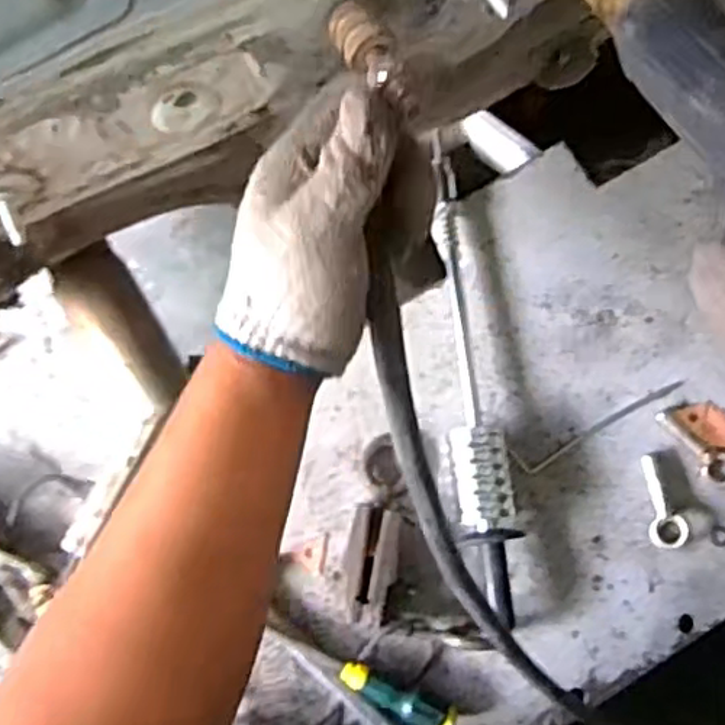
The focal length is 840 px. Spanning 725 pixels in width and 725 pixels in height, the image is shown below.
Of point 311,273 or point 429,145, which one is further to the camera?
point 429,145

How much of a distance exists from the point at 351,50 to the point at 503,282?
62.3 centimetres

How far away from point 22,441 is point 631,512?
683 mm

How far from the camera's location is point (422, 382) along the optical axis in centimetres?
96.5

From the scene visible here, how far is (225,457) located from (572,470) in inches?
23.75

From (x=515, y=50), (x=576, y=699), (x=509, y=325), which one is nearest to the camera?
(x=515, y=50)

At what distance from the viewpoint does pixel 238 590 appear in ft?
1.350

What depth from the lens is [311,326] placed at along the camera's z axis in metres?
0.395

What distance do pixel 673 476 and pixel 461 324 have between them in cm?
29.4

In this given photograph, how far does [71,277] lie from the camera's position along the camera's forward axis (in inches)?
27.47

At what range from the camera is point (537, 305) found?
964 mm

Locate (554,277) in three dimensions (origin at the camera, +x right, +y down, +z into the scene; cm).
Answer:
(23.0, -9.8, 97.2)

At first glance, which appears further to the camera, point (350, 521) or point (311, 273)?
point (350, 521)

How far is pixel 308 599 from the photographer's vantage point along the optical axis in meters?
0.932

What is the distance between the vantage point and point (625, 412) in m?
0.925

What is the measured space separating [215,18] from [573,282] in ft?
2.233

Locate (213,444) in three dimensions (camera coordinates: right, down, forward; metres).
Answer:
(-0.066, 0.039, 0.404)

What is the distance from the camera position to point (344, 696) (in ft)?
2.933

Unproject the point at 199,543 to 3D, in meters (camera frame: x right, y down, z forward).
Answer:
(-0.072, 0.084, 0.399)

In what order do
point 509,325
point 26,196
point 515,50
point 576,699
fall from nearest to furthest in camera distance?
point 26,196 → point 515,50 → point 576,699 → point 509,325

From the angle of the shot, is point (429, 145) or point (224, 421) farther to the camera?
point (429, 145)

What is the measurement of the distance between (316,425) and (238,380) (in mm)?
567

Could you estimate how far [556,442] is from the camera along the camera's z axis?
3.055 ft
